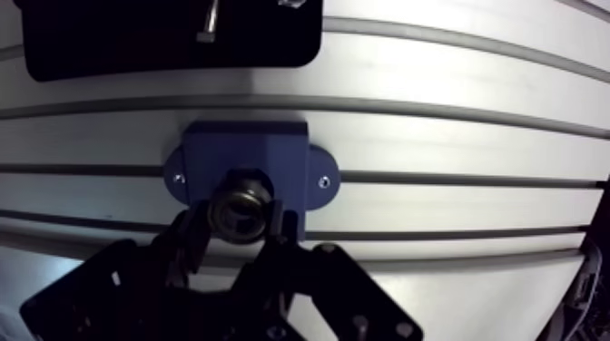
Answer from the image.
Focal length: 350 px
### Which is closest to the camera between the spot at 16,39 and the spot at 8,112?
the spot at 16,39

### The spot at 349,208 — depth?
0.246 metres

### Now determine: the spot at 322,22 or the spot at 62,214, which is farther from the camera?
the spot at 62,214

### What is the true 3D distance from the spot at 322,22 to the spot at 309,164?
0.089 metres

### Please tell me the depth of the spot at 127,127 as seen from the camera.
0.216 metres

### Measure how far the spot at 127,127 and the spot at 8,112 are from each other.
0.127 metres

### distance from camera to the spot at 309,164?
0.221 metres

